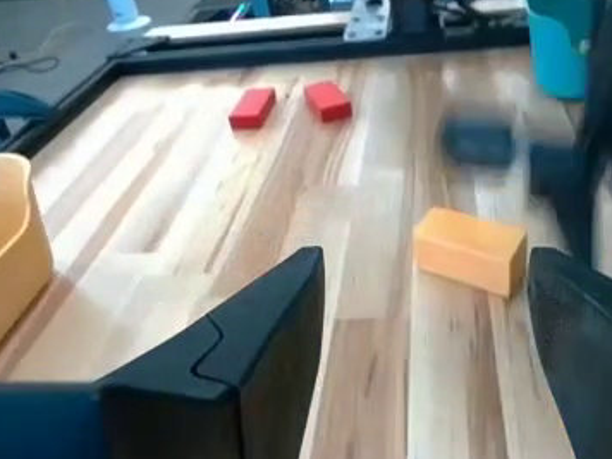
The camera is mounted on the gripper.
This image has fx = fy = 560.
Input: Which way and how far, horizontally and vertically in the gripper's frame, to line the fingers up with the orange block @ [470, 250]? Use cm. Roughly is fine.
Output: Right: 4 centimetres; down: 9 centimetres
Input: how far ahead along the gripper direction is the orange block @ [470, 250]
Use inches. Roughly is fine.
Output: Around 7 inches
